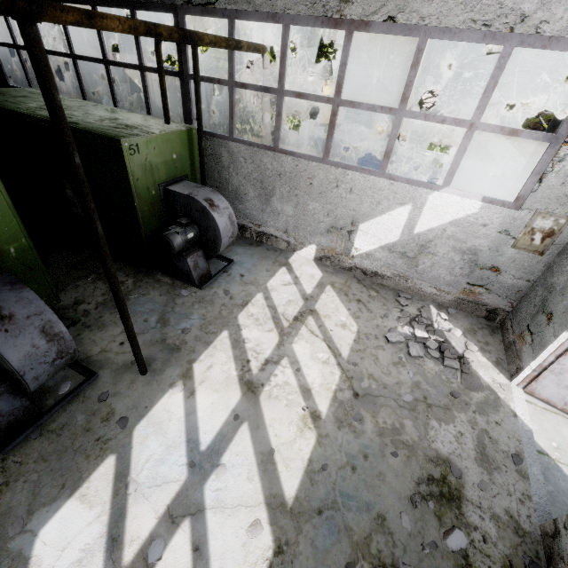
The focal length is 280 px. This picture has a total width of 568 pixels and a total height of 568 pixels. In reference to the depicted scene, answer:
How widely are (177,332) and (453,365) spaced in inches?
215

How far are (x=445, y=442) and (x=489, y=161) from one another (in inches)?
941

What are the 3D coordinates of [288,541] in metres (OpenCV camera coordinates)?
(0.06, 3.02, 3.33)

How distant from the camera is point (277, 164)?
7137 mm

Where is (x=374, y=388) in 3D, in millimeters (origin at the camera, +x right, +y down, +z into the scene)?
(1608, 1862, 5070)

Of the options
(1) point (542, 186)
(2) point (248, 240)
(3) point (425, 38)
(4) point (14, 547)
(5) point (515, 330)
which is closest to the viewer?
(4) point (14, 547)

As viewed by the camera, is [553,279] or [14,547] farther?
[553,279]

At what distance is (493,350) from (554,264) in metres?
2.05

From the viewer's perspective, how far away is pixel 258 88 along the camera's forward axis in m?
6.42

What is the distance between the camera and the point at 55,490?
3.48 m

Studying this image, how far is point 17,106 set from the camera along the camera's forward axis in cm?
621

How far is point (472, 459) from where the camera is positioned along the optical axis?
4.29 m

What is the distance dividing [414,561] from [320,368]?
270 cm

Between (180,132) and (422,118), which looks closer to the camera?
(422,118)

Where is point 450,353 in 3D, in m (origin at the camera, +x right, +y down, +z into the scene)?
(3.34, 1.40, 5.70)

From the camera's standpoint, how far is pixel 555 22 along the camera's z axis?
414cm

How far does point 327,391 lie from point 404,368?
167 cm

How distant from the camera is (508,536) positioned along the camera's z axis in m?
3.59

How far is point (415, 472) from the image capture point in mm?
4059

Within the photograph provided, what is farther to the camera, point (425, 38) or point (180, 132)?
point (180, 132)

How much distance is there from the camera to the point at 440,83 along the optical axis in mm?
8844

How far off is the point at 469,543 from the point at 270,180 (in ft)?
24.9

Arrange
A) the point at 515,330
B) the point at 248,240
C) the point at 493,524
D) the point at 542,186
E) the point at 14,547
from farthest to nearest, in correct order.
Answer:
the point at 248,240 > the point at 515,330 > the point at 542,186 > the point at 493,524 > the point at 14,547
